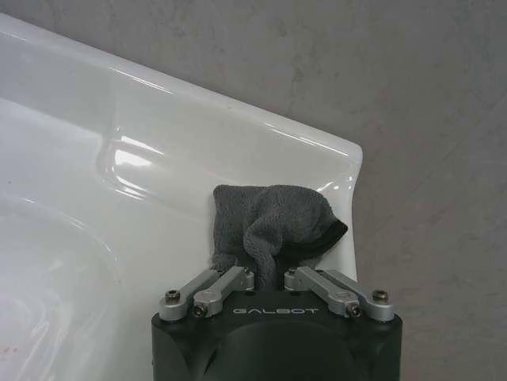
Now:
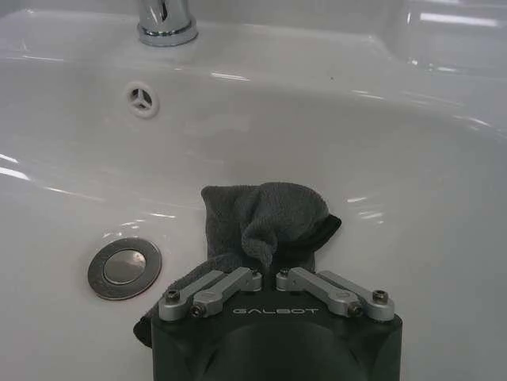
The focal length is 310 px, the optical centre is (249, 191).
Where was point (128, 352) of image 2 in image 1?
out of view
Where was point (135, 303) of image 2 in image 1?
out of view
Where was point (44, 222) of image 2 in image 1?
out of view
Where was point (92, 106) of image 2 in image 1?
out of view
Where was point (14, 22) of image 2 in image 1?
out of view
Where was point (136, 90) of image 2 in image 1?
out of view
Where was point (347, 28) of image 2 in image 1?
[74, 124]
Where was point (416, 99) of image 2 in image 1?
[80, 215]
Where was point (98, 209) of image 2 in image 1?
out of view
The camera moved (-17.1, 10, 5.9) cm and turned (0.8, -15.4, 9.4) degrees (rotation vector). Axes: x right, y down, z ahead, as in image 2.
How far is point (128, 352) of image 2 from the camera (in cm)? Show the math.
In image 1: out of view, so can't triangulate
Depth by eye ≈ 21.2 cm
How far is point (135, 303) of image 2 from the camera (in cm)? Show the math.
In image 1: out of view, so can't triangulate
Depth by eye ≈ 23.4 cm
